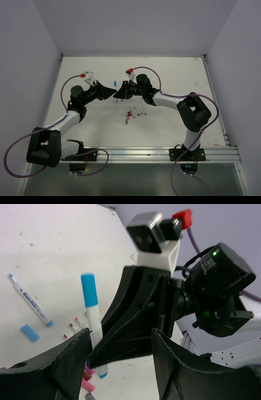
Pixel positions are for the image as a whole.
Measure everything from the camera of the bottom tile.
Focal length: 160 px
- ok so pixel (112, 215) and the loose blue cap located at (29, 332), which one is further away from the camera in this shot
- Pixel (112, 215).
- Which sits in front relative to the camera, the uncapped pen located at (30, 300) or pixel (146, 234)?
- Pixel (146, 234).
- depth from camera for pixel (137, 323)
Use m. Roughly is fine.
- 0.17m.
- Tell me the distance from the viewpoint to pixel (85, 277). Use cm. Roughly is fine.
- 14cm.
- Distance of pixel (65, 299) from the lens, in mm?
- 354mm.
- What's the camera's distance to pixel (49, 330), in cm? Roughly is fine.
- 30cm.
